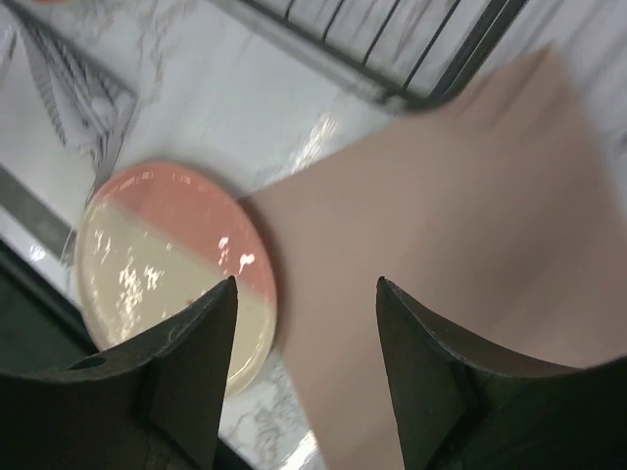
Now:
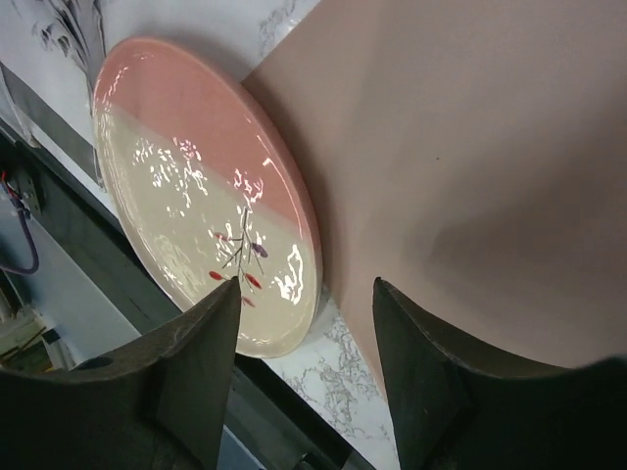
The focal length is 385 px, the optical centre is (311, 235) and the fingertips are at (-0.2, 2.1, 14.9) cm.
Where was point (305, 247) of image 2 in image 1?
[266, 307]
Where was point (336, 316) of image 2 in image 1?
[277, 362]
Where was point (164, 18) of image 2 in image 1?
[178, 154]
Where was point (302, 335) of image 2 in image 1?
[250, 378]
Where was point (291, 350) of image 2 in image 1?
[238, 393]
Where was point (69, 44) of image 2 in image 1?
[95, 156]
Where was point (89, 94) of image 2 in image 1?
[91, 190]
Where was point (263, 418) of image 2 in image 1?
out of view
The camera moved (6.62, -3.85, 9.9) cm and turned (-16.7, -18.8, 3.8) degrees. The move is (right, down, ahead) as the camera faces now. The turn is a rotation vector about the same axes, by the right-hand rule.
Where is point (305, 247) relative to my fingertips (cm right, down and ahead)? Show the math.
Match in image 1: (266, 307)
Lens distortion: small
With the camera's turn undone = (266, 307) rotated by (16.7, 18.8, -3.8) degrees = (396, 192)
Disparity in x = 396 - 305 = 91 px
Pixels from centre = 396 - 311 = 85 px
Depth = (focal length × move right - pixels from centre × move ahead) / disparity = (385 × 6.62 - 85 × 9.9) / 91 = (2548.7 - 841.5) / 91 = 1707.2 / 91 = 18.8 cm
Right of the camera = (x - centre x) × depth / focal length = (305 - 311) × 18.8 / 385 = -0.3 cm
Down from the camera = (y - centre y) × depth / focal length = (247 - 235) × 18.8 / 385 = 0.6 cm
Offset = (right, down, depth) - fingertips = (-0.3, 0.6, 18.8) - (-0.2, 2.1, 14.9) = (-0.1, -1.5, 3.9) cm
Is that point where the fingertips would close? no
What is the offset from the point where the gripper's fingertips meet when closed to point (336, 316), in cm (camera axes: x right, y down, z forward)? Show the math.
Match in image 1: (277, 362)
Lens distortion: small
With the camera's turn undone = (277, 362) rotated by (16.7, 18.8, -3.8) degrees = (409, 244)
Disparity in x = 409 - 336 = 73 px
Pixels from centre = 409 - 311 = 98 px
Depth = (focal length × move right - pixels from centre × move ahead) / disparity = (385 × 6.62 - 98 × 9.9) / 73 = (2548.7 - 970.2) / 73 = 1578.5 / 73 = 21.6 cm
Right of the camera = (x - centre x) × depth / focal length = (336 - 311) × 21.6 / 385 = 1.4 cm
Down from the camera = (y - centre y) × depth / focal length = (316 - 235) × 21.6 / 385 = 4.5 cm
Offset = (right, down, depth) - fingertips = (1.4, 4.5, 21.6) - (-0.2, 2.1, 14.9) = (1.6, 2.4, 6.7) cm
Is that point where the fingertips would close? no
